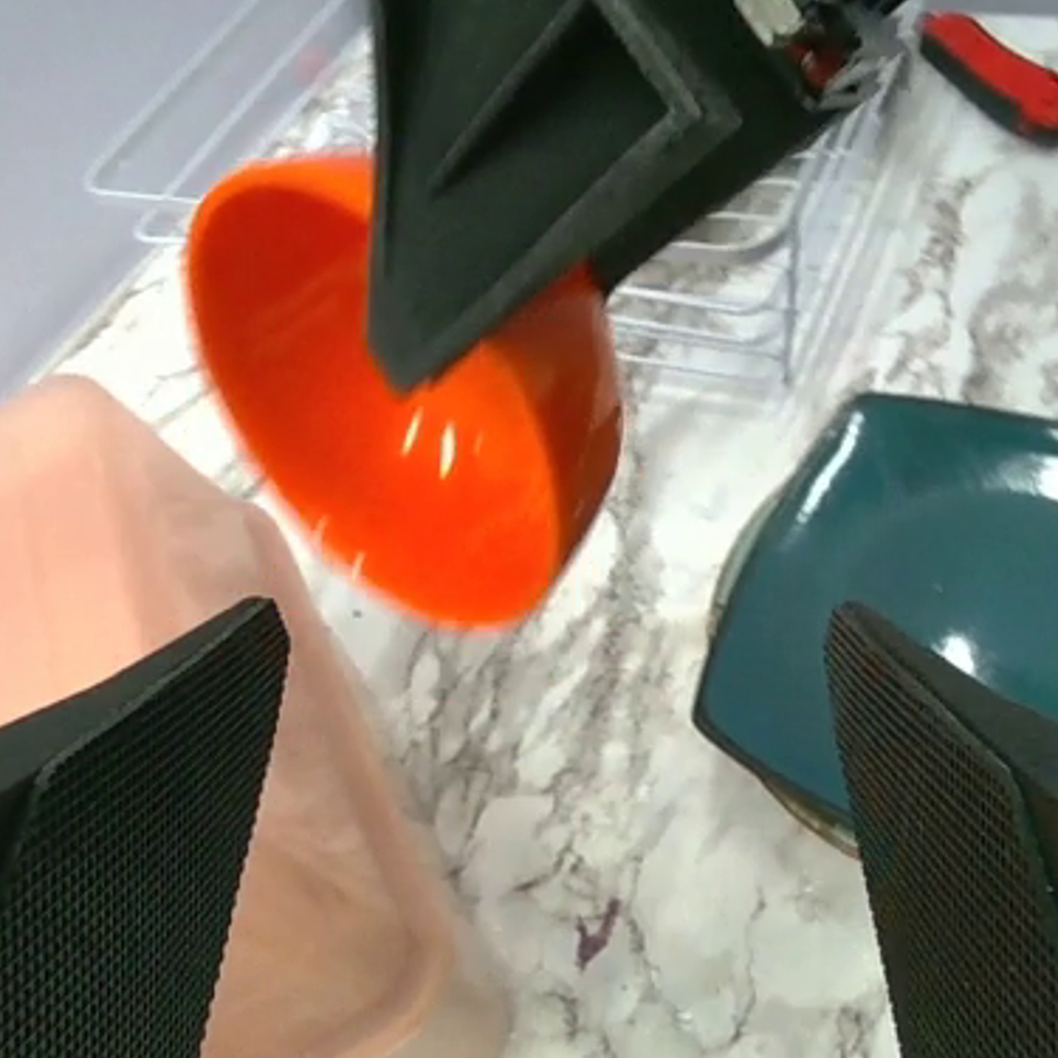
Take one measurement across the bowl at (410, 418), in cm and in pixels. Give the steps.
Physical size ≈ 10.2 cm
Opposite edges: (184, 278), (603, 498)
Size in the image = √((603 - 184)² + (498 - 278)²) = 473 px
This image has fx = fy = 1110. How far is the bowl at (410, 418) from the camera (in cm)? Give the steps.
Depth = focal length × physical size / size in the image = 1110 × 10.2 / 473 = 23.9 cm
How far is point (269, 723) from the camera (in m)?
0.144
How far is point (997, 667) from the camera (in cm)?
39.2
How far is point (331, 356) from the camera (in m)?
0.258
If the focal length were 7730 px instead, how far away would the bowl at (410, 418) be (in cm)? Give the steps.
Depth = focal length × physical size / size in the image = 7730 × 10.2 / 473 = 166.7 cm
